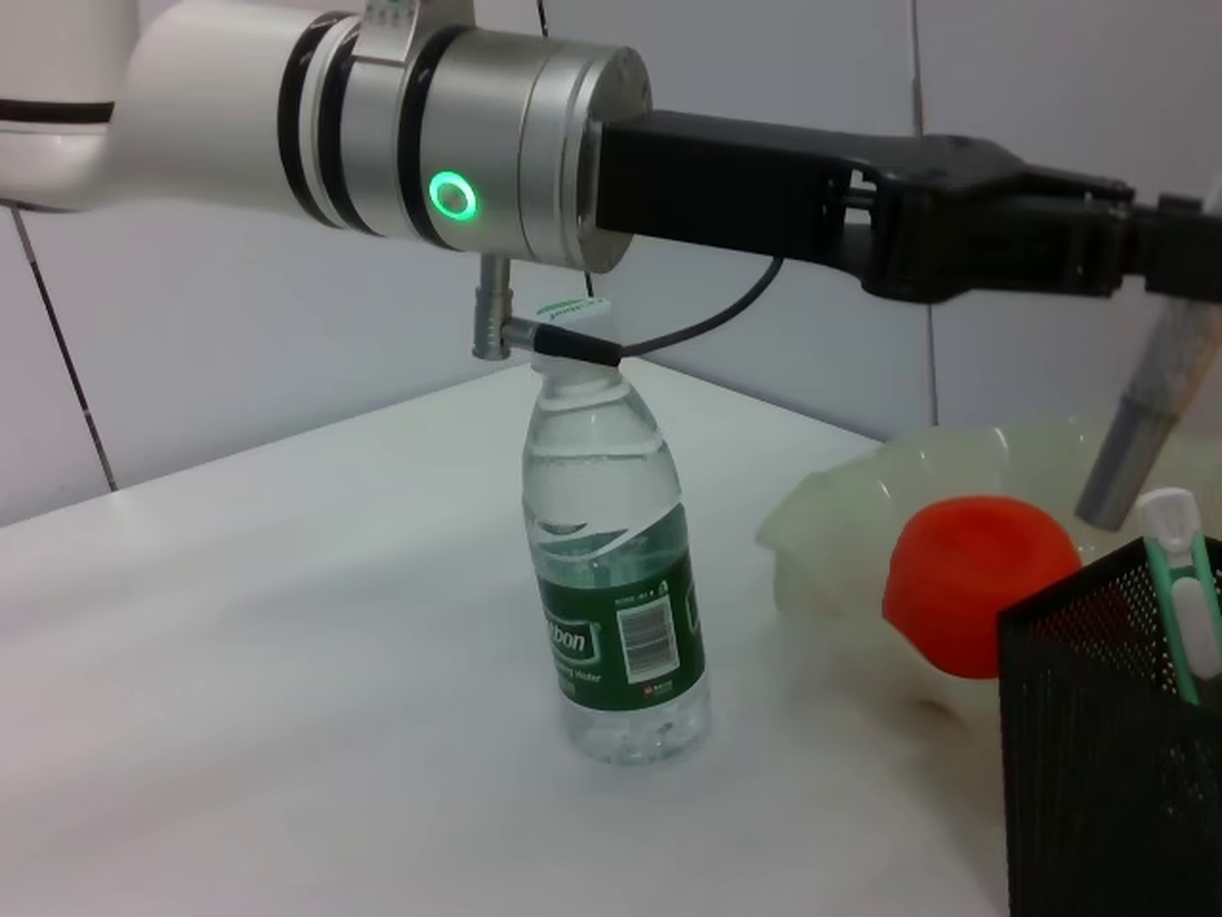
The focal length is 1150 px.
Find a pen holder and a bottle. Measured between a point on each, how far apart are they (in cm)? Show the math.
Pen holder: at (1114, 763), depth: about 28.9 cm
Bottle: at (600, 478), depth: about 40.9 cm
Difference across the image: about 14.6 cm
Depth difference = 40.9 - 28.9 = 12.0 cm
Total distance = sqrt(difference across the image^2 + depth difference^2) = sqrt(14.6^2 + 12.0^2) = 18.9 cm
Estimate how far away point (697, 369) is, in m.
0.89
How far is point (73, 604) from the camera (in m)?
0.67
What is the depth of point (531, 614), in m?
0.58
